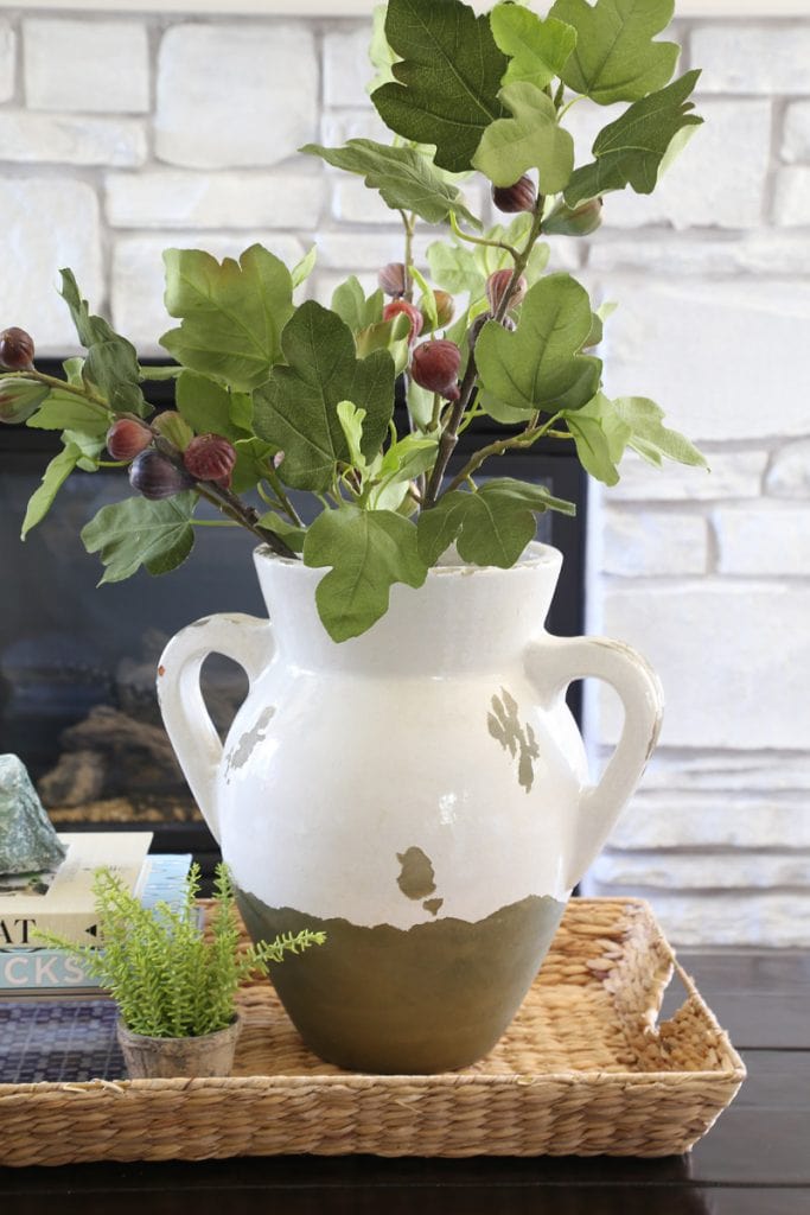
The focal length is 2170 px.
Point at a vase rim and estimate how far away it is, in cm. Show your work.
Pixel: (459, 567)
Endpoints: (255, 560), (561, 560)
Span in pixels = 561 - 255 = 306 px
Actual span ≈ 20.5 cm
Depth = focal length × actual span / span in pixels = 2170 × 20.5 / 306 = 145.4 cm
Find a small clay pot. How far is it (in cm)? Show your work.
Pixel: (179, 1054)
Endpoints: (123, 1056), (235, 1050)
Span in pixels = √((235 - 123)² + (1056 - 1050)²) = 112 px
Actual span ≈ 7.1 cm
Depth = focal length × actual span / span in pixels = 2170 × 7.1 / 112 = 137.6 cm
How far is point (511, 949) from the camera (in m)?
1.428
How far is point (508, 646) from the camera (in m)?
1.439
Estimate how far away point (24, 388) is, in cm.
136.9
